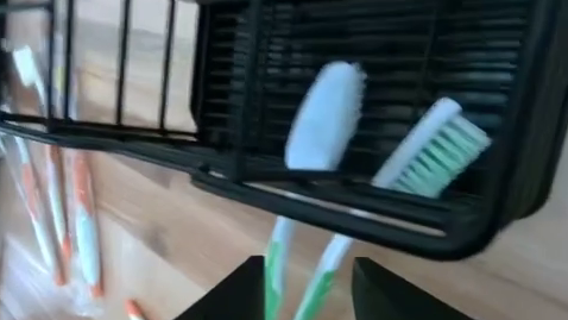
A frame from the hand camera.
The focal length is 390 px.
Query: Should the TCP slide left or right to align with the toothbrush at (x=412, y=173)?
Result: right
Query: Homework: given the wrist camera view, must the robot's hand move up or down to point directly at the toothbrush at (x=412, y=173)?
Result: up
Query: Camera distance of the toothbrush at (x=412, y=173)? A rough figure will do.
Result: 0.10 m
